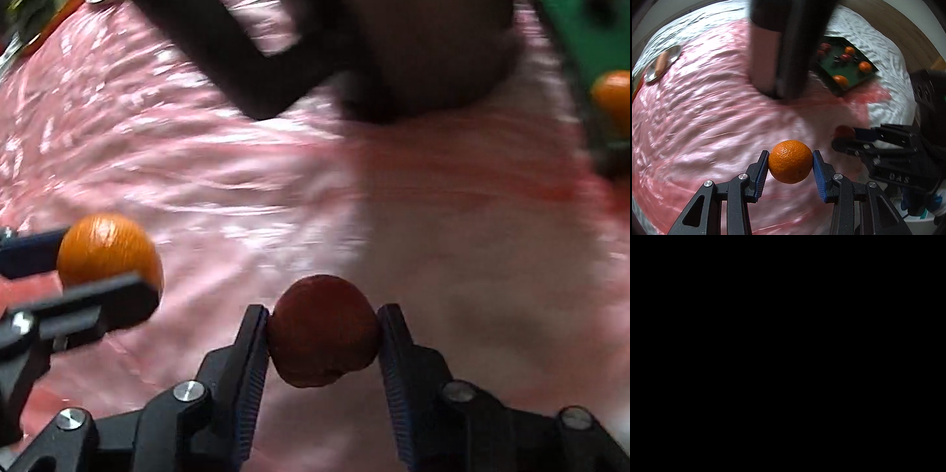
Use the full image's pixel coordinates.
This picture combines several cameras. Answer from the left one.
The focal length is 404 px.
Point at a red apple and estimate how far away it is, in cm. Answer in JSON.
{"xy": [322, 337], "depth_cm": 10.4}
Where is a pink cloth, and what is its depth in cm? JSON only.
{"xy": [202, 164], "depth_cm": 23.4}
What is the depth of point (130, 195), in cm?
24.1
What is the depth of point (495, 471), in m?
0.05
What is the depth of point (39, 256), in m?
0.14
